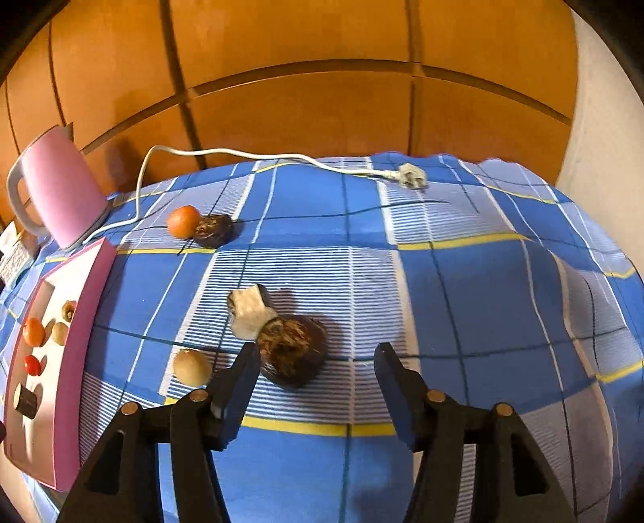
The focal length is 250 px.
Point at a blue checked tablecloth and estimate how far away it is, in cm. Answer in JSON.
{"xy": [463, 306], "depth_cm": 17.0}
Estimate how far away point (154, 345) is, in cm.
16.9
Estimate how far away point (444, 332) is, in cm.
15.9
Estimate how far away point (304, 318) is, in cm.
15.6
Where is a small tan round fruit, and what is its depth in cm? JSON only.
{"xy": [192, 366], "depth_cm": 13.7}
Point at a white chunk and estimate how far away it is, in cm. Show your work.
Location: (250, 312)
Edges: (229, 319), (272, 308)
Size in pixels = √((272 - 229)² + (319 - 308)²) = 44 px
True size ≈ 2.9 cm
Distance from the camera = focal length · true size / size in pixels = 250 · 2.9 / 44 = 16.5 cm
